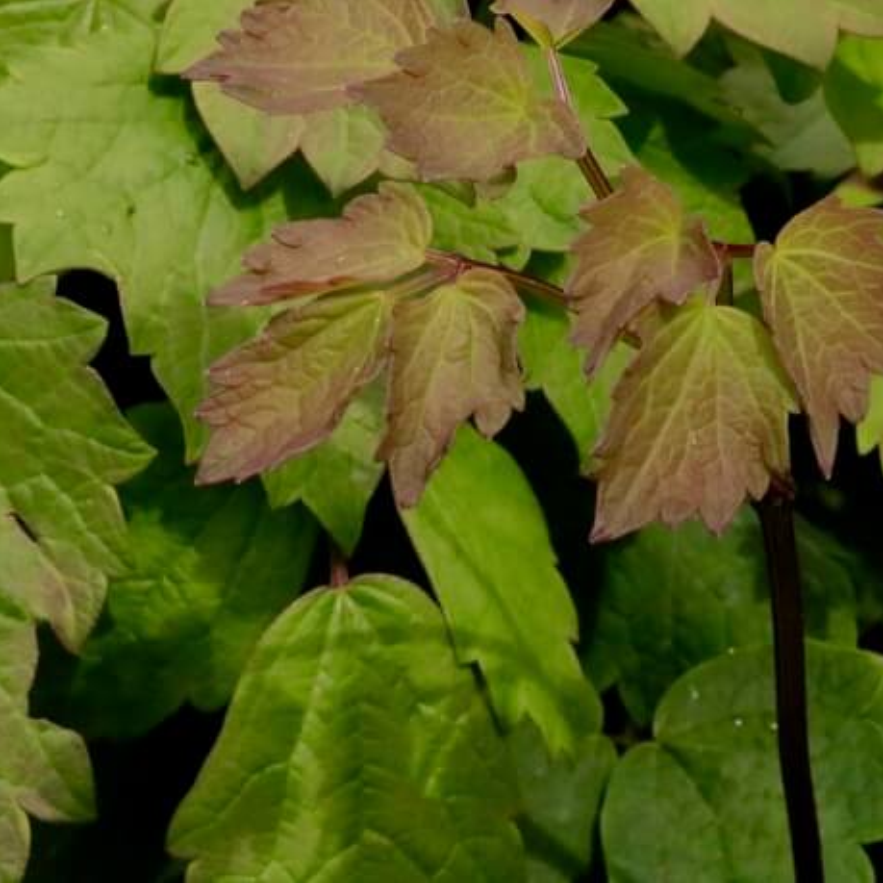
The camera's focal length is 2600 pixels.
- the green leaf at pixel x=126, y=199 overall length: 2.6 in
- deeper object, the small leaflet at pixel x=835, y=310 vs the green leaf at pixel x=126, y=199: The green leaf
